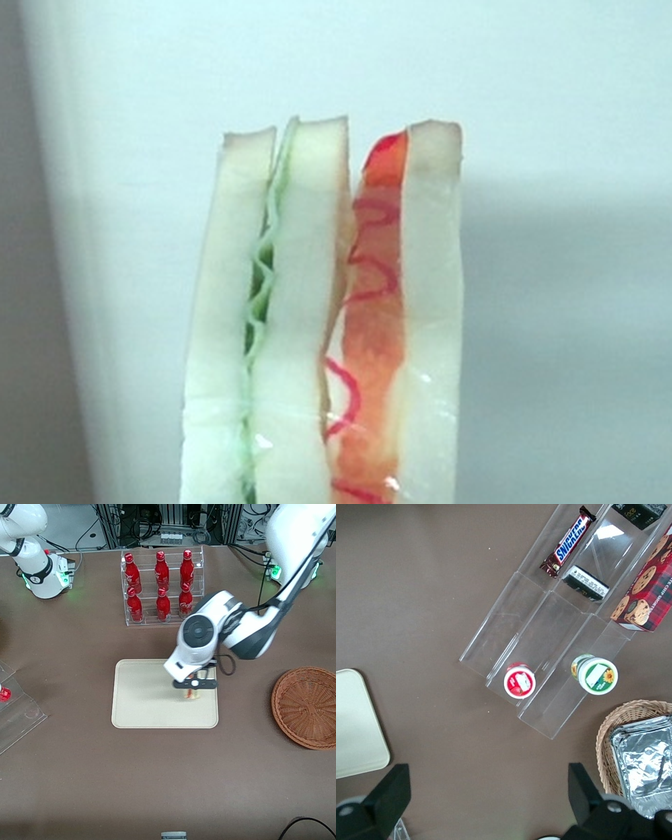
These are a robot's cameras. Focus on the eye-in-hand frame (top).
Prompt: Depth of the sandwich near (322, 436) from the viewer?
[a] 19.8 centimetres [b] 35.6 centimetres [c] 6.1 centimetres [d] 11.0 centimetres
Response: d

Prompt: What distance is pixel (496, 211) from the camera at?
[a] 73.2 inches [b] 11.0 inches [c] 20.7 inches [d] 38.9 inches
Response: b

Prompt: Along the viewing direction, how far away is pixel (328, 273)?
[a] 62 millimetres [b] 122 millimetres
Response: b

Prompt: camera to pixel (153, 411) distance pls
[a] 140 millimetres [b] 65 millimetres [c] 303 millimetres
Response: c

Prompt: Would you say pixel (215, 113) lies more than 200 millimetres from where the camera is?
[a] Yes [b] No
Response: a

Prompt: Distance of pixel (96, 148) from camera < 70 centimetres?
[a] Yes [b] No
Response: a

